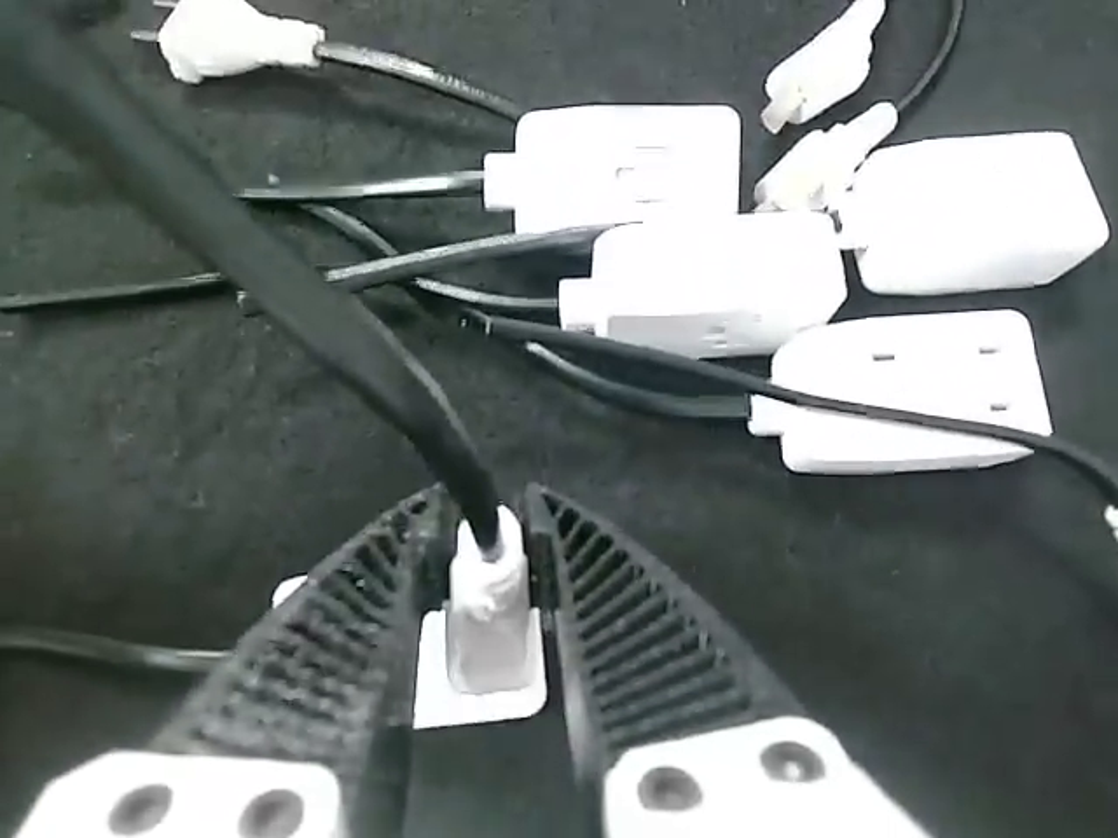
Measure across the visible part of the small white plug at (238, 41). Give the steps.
Real size: about 4.8 cm
Endpoints: (159, 41), (320, 41)
Apparent size = 320 - 159 = 161 px
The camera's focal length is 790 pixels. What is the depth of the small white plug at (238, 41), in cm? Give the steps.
Depth = focal length * real size / apparent size = 790 * 4.8 / 161 = 23.6 cm
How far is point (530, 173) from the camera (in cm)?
20.0
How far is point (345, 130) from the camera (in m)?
0.223
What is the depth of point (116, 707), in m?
0.174
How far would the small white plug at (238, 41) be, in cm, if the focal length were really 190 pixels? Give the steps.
Depth = focal length * real size / apparent size = 190 * 4.8 / 161 = 5.7 cm
